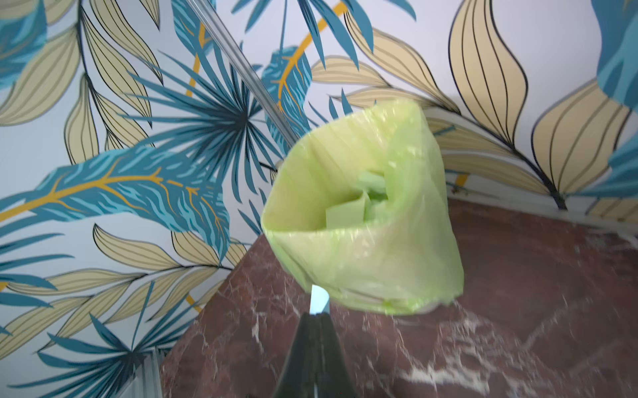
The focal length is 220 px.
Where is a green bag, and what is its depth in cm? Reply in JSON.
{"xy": [386, 266], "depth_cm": 21.6}
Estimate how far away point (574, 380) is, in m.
0.259
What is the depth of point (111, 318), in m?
0.578
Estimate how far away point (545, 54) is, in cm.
26.0
